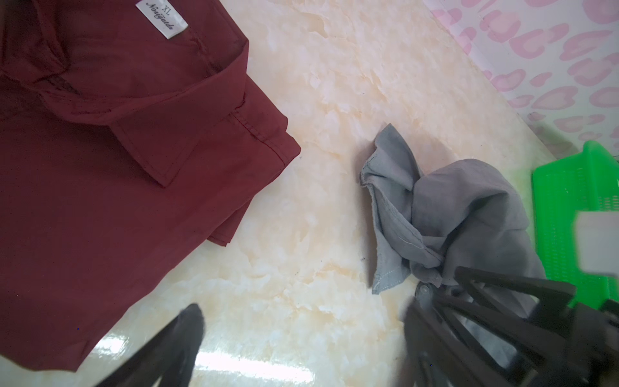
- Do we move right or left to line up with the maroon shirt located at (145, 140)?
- Left, judging by the image.
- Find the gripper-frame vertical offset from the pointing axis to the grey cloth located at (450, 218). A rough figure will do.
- It's 5cm down.
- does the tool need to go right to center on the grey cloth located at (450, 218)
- yes
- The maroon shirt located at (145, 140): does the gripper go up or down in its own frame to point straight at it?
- You'd move up.
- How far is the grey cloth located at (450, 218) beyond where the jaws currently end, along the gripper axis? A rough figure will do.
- I'd say 16cm.
